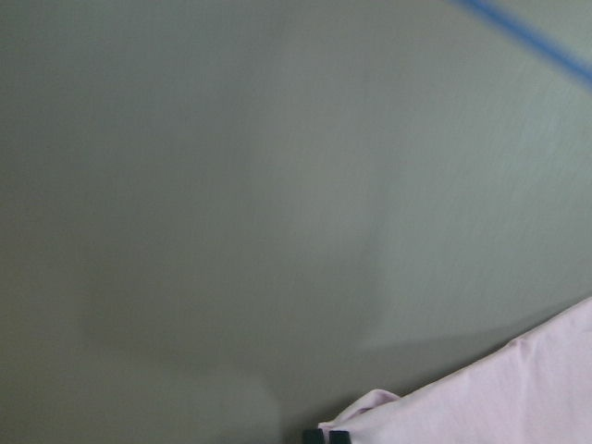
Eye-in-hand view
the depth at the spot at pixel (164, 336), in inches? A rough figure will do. 7
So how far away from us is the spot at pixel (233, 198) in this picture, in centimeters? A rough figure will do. 18
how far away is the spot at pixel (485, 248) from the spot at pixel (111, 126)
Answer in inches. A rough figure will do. 6
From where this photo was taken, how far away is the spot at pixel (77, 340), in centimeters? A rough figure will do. 17
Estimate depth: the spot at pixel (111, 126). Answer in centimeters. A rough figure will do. 18
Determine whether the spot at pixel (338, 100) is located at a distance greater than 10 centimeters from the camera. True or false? true
